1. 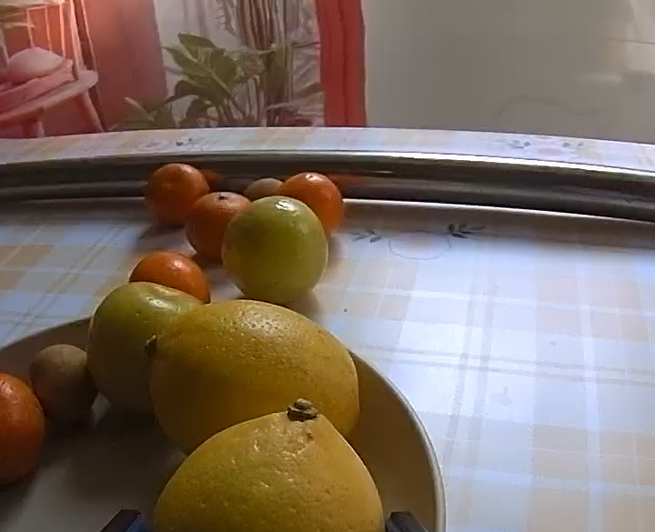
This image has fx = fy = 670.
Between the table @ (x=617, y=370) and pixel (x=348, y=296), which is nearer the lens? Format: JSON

{"answer": "table @ (x=617, y=370)"}

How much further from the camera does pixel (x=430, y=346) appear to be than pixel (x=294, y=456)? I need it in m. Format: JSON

{"answer_m": 0.145}

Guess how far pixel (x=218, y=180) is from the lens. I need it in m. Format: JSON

{"answer_m": 0.392}

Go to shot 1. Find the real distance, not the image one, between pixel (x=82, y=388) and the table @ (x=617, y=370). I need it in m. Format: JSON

{"answer_m": 0.201}

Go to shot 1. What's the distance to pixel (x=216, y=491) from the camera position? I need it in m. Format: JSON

{"answer_m": 0.117}

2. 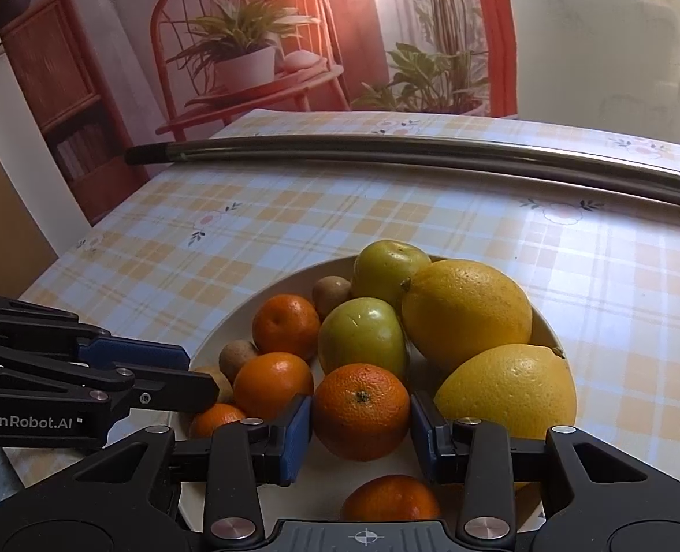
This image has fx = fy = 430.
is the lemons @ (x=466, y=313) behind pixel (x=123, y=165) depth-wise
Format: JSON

{"answer": false}

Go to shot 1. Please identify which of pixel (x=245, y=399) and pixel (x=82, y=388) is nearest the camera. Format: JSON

{"answer": "pixel (x=245, y=399)"}

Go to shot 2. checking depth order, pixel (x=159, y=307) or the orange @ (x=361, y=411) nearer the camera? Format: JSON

{"answer": "orange @ (x=361, y=411)"}

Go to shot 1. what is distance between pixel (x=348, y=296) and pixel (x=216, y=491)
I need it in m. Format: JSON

{"answer_m": 0.191}

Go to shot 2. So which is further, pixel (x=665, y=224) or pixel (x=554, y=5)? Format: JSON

{"answer": "pixel (x=554, y=5)"}

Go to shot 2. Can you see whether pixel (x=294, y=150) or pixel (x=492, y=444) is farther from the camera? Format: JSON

{"answer": "pixel (x=294, y=150)"}

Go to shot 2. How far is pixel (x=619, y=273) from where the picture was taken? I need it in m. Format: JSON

{"answer_m": 0.236}

